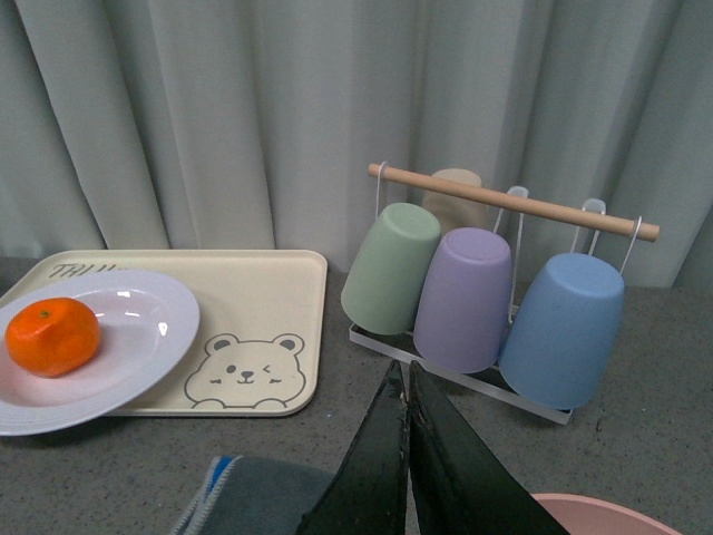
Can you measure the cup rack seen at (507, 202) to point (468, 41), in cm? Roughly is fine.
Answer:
19 centimeters
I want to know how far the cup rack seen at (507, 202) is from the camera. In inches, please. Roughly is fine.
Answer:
15 inches
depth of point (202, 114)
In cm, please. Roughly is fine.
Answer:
48 centimeters
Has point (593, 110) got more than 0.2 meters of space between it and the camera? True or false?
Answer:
true
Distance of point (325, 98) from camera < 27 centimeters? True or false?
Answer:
false
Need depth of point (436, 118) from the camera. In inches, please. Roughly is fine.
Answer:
20 inches
